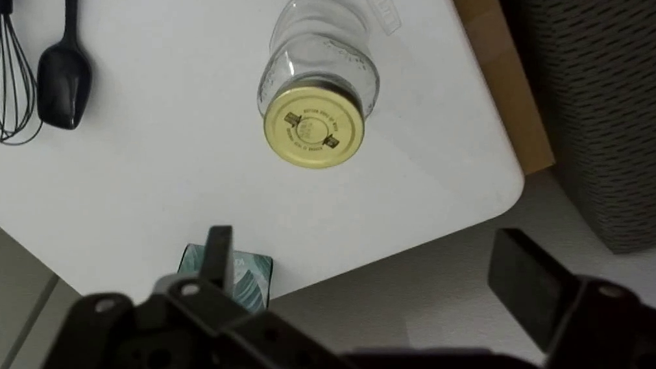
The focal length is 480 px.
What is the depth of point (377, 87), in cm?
33.9
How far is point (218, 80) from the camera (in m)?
0.487
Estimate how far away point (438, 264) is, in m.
0.790
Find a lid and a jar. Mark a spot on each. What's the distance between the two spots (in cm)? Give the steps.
Lid: at (312, 114), depth ~ 30.3 cm
Jar: at (320, 82), depth ~ 29.5 cm
Gap across the image ~ 1.9 cm
Depth gap = 30.3 - 29.5 = 0.8 cm
Distance = sqrt(gap across the image**2 + depth gap**2) = sqrt(1.9**2 + 0.8**2) = 2.1 cm
